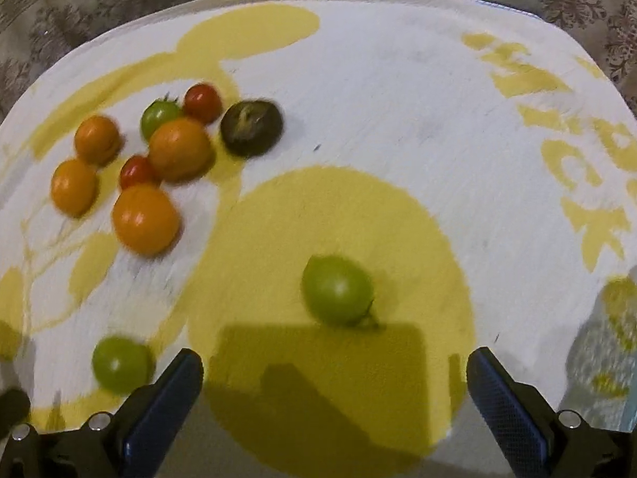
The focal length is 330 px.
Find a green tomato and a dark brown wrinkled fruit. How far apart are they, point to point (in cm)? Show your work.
Green tomato: at (337, 287), depth ≈ 12.7 cm
Dark brown wrinkled fruit: at (251, 126), depth ≈ 17.0 cm
Gap across the image ≈ 9.8 cm
Depth gap = 17.0 - 12.7 = 4.3 cm
Distance = √(gap across the image² + depth gap²) = √(9.8² + 4.3²) = 10.7 cm
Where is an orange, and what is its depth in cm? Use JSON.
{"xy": [145, 217], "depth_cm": 14.4}
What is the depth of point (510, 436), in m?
0.07
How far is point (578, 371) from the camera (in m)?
0.12
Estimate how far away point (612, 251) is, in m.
0.14
